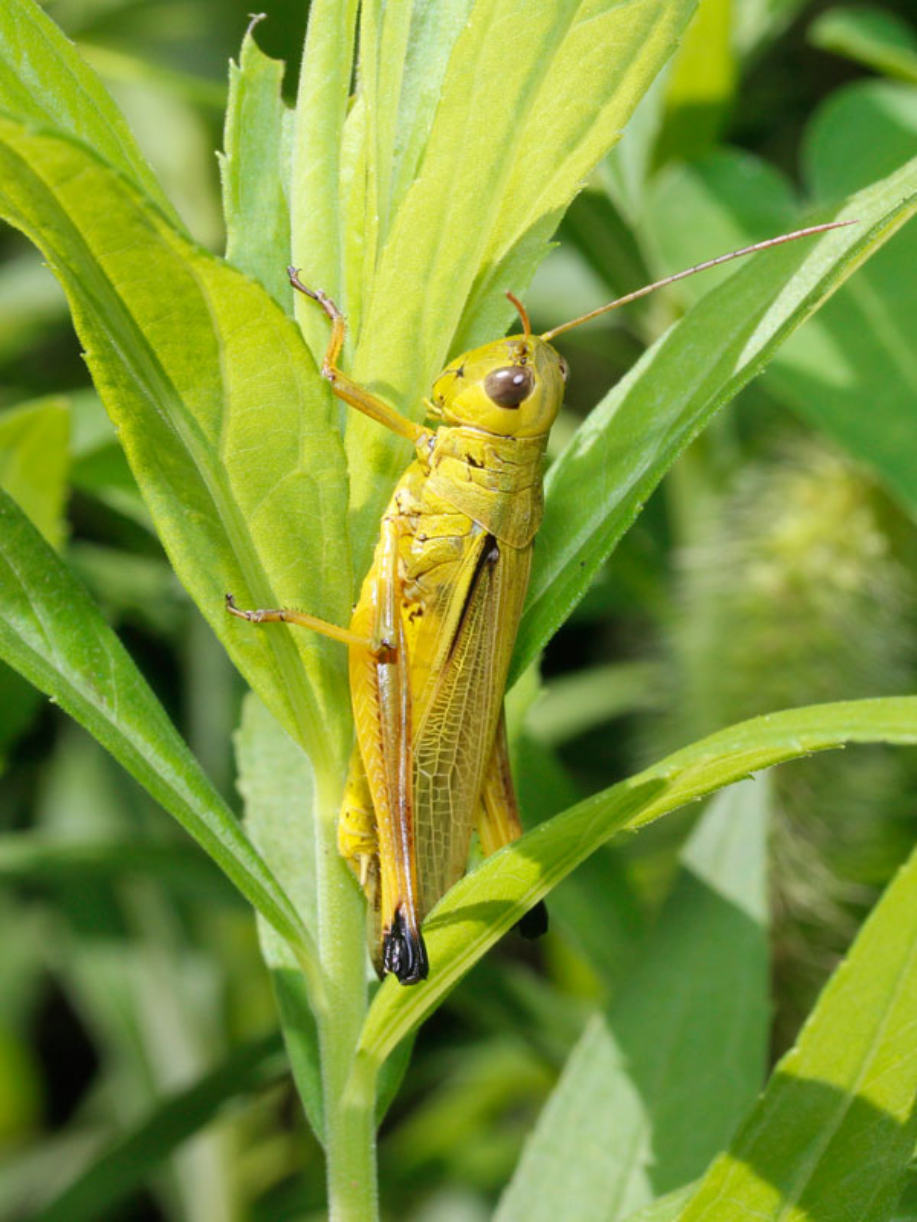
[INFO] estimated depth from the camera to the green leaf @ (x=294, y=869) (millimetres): 93
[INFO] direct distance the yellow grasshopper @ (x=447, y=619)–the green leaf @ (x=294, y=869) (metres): 0.016
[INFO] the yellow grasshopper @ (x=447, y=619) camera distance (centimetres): 10.0
